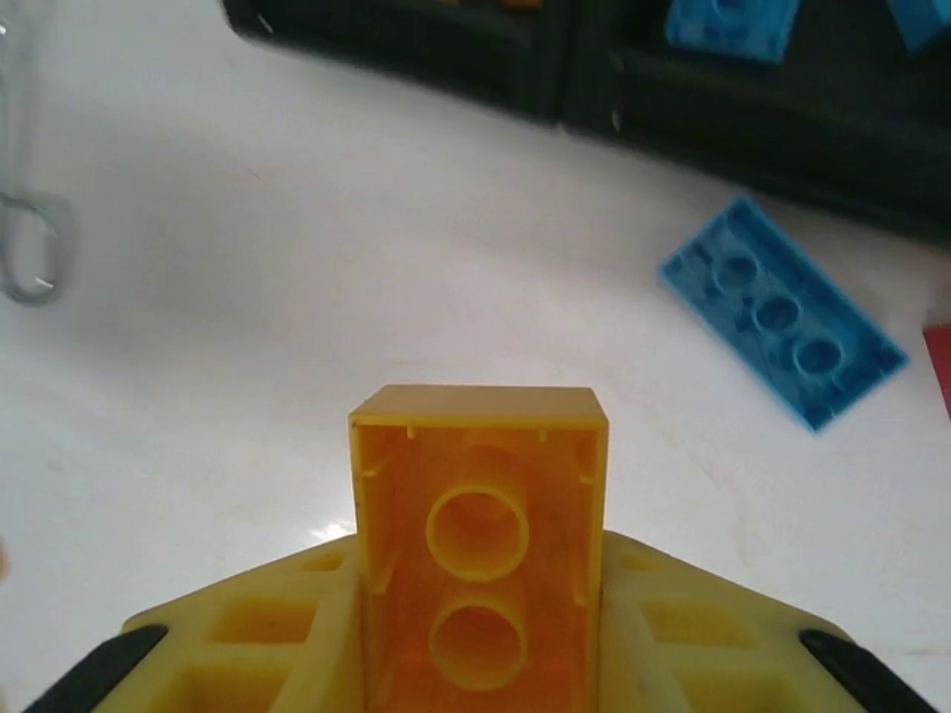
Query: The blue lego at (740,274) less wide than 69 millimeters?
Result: yes
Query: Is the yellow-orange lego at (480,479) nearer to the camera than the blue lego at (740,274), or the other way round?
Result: The nearer one is the yellow-orange lego.
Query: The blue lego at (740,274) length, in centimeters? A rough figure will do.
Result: I'd guess 6 centimeters.
